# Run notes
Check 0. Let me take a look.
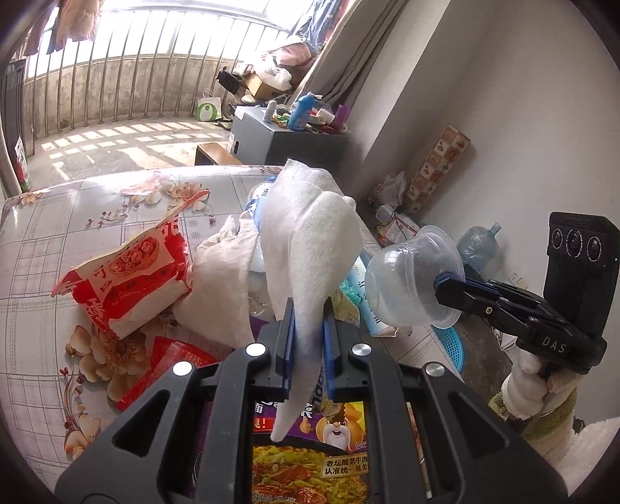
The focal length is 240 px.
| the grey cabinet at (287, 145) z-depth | 40.1 inches |
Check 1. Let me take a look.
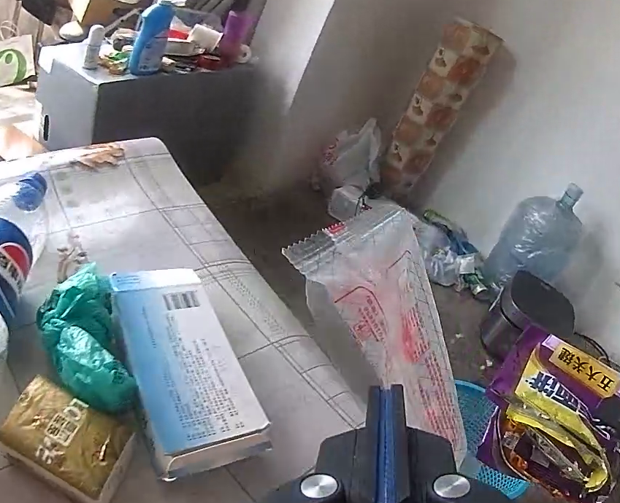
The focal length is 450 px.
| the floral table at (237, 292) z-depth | 15.6 inches |
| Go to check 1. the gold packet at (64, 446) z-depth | 8.0 inches |
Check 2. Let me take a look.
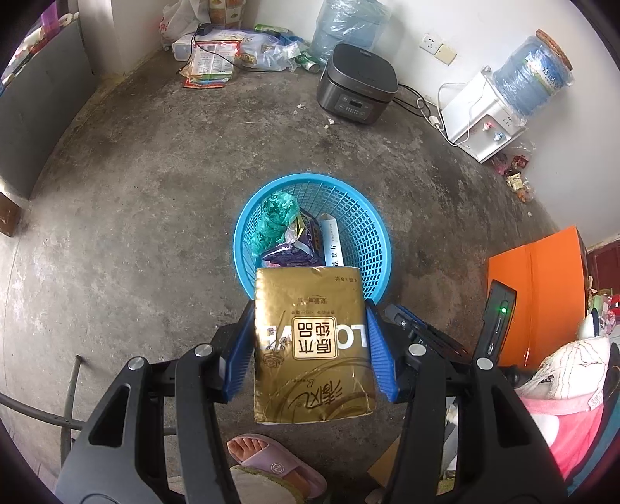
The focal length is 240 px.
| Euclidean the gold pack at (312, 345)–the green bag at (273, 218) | 11.8 inches |
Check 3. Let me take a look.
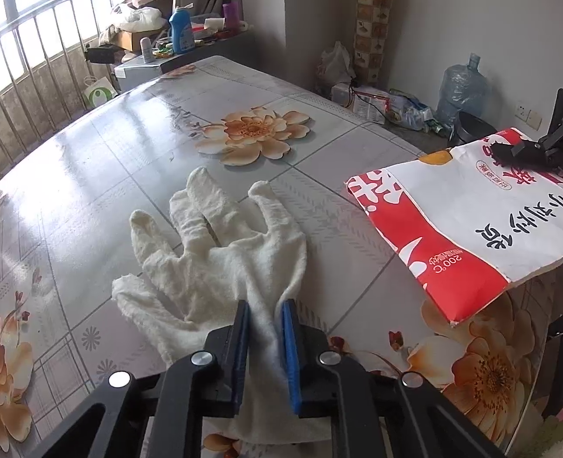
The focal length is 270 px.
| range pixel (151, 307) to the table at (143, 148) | 6.9 inches |
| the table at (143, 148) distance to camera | 9.1 inches |
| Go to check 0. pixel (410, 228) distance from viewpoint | 56.2 inches |
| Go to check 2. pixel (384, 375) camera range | 3.0 inches |
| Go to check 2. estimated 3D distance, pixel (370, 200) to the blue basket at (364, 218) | 10.9 inches |
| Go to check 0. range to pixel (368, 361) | 2.8 inches |
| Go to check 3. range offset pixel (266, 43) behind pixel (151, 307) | 40.2 inches |
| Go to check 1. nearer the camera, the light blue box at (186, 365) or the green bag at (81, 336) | the green bag |
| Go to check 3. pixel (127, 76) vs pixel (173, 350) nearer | pixel (173, 350) |
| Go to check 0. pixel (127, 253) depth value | 8.7 inches |
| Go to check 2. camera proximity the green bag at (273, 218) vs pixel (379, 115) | the green bag at (273, 218) |
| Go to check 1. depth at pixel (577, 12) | 48.2 inches |
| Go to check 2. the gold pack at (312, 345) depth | 3.7 inches |
